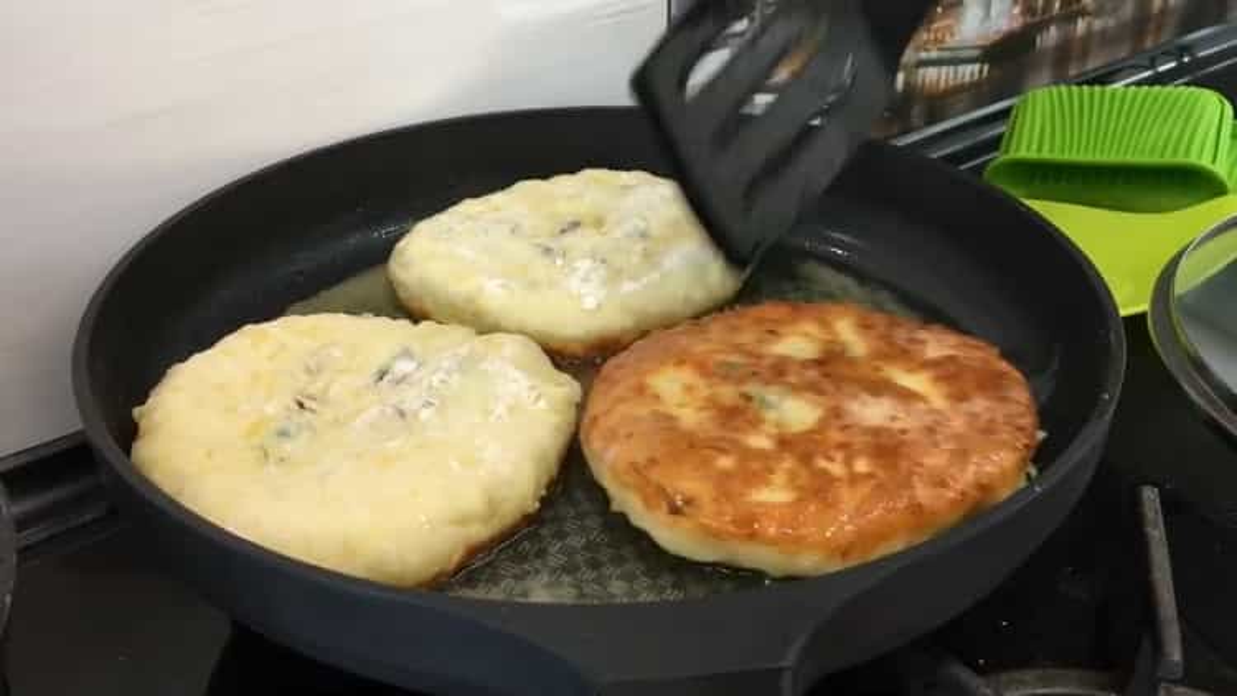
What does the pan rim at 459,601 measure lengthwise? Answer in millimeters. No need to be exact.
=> 273 mm.
